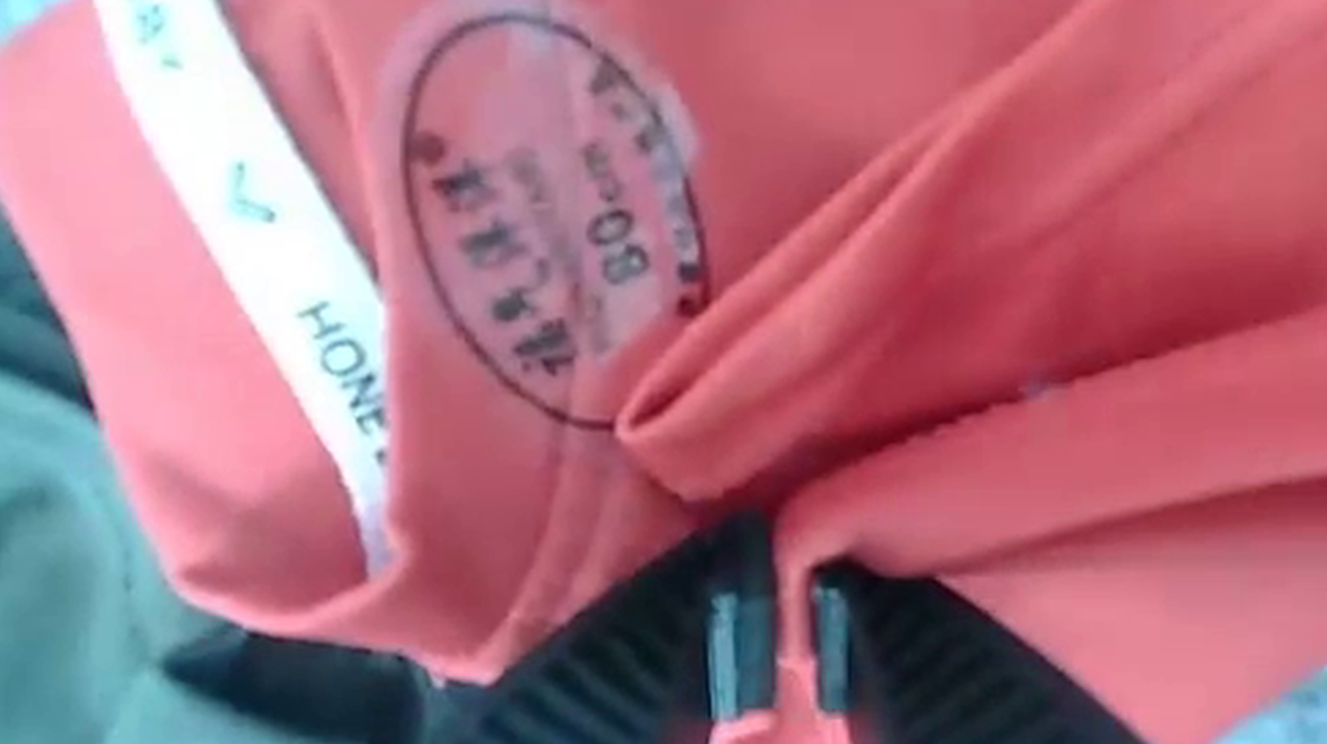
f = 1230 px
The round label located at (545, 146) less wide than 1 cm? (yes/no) no
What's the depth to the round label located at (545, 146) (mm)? 95 mm
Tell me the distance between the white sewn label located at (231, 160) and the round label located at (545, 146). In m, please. 0.023 m
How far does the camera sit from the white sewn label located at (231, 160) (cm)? 9.2 cm
